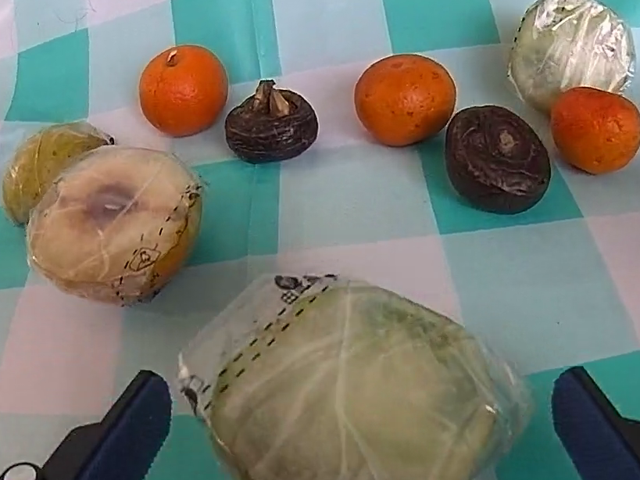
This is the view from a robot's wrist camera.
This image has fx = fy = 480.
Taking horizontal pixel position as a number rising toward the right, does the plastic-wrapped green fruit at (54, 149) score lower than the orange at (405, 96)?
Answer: yes
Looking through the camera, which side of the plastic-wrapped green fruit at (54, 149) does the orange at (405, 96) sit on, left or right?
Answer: right
